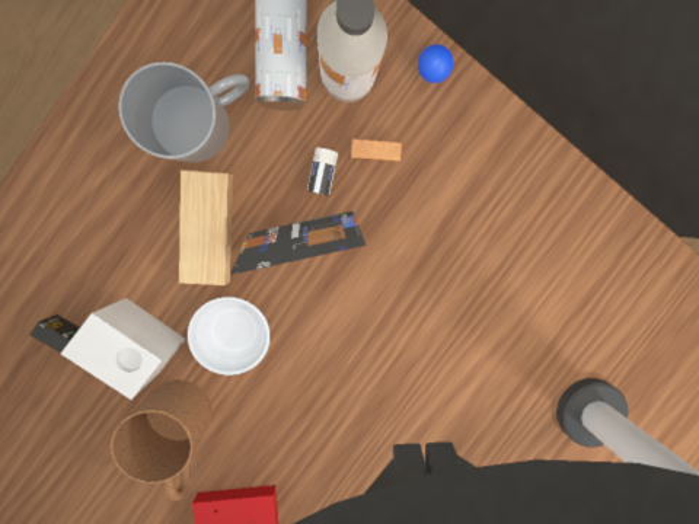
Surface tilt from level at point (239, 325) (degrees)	0
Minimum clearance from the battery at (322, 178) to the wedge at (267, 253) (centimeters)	2.4
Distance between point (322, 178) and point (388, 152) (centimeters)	8.2
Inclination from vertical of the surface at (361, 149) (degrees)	89
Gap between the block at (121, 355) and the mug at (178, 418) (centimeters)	1.3
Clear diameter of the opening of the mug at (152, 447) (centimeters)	7.8
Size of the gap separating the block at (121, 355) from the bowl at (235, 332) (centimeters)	1.4
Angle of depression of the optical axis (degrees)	82
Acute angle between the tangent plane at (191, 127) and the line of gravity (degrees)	90
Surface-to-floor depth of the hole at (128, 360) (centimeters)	0.8
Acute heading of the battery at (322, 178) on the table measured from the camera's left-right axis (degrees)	78
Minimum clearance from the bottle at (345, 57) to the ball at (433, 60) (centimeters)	4.7
